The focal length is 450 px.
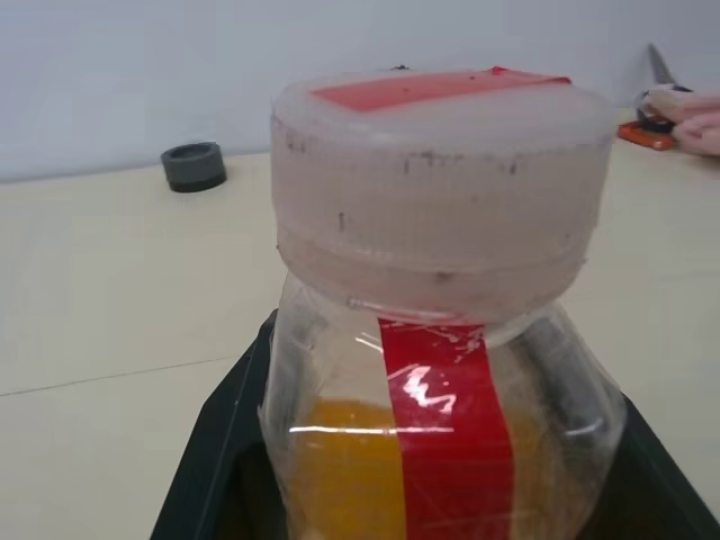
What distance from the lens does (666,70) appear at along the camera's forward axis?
0.637 meters

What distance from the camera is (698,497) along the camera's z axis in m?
0.061

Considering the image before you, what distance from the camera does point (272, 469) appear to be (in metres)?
0.064

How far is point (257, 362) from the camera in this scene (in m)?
0.074

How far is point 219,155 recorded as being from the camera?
1.605ft

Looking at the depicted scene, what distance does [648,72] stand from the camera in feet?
2.084

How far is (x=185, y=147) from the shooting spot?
1.643 feet

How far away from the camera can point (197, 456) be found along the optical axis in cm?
6.1

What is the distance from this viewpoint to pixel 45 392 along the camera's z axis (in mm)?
241
